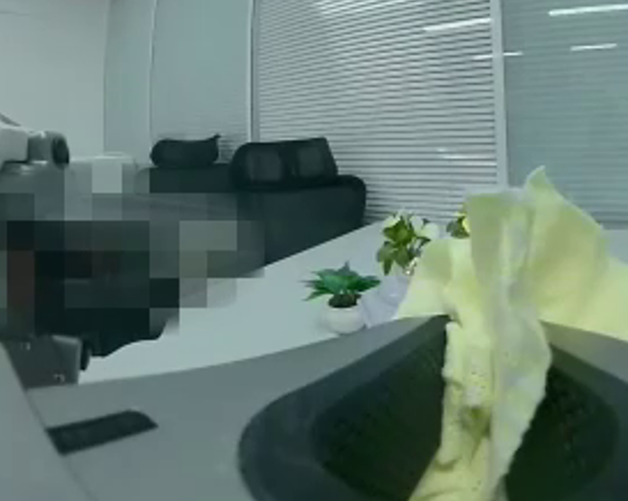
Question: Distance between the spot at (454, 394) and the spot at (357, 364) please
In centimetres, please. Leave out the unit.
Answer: 4.2

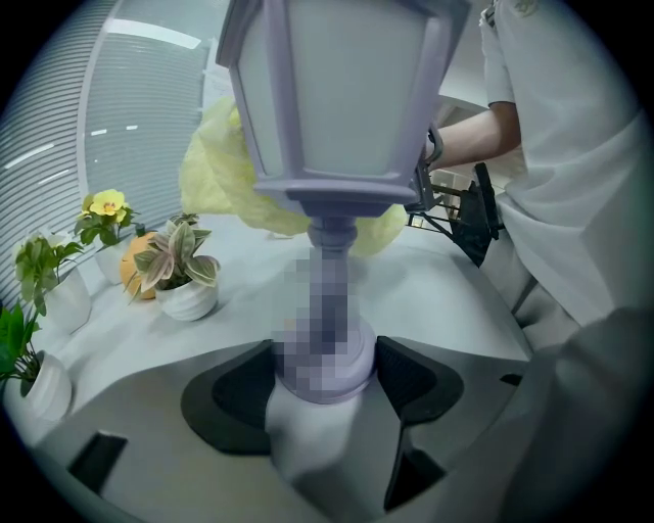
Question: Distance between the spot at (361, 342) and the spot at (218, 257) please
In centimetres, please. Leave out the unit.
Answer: 25.8

